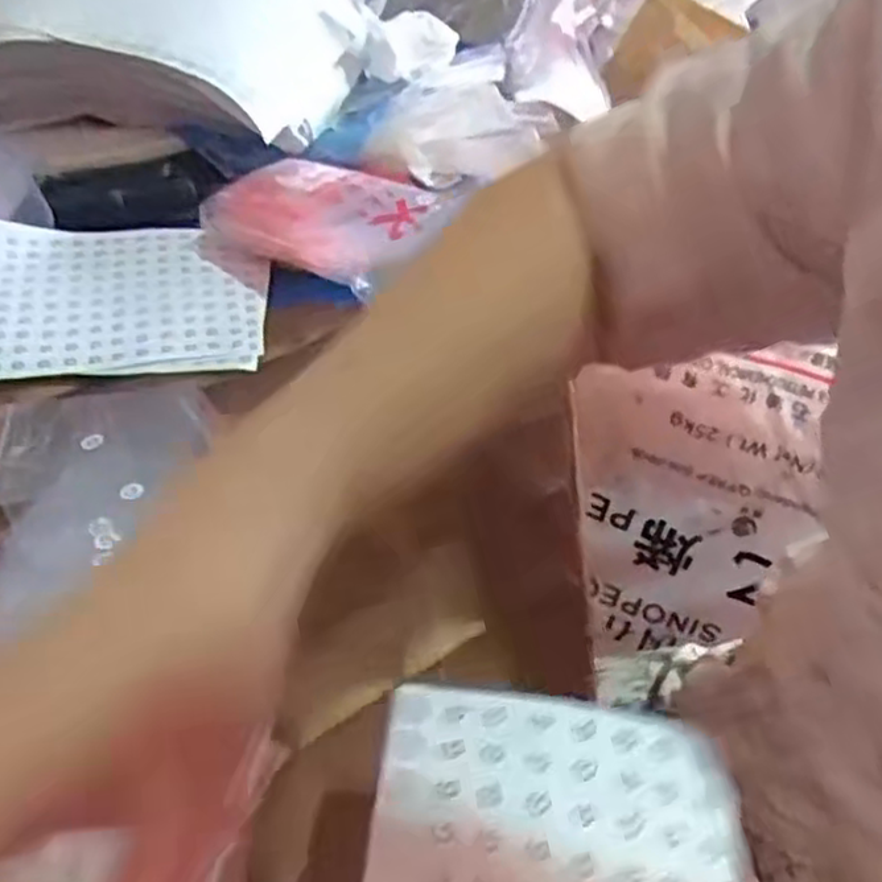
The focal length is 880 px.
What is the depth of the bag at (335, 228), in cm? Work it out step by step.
Edge pixels: (202, 205), (424, 245)
Actual size ≈ 12.7 cm
Apparent size = √((424 - 202)² + (245 - 205)²) = 226 px
Depth = focal length · actual size / apparent size = 880 · 12.7 / 226 = 49.5 cm
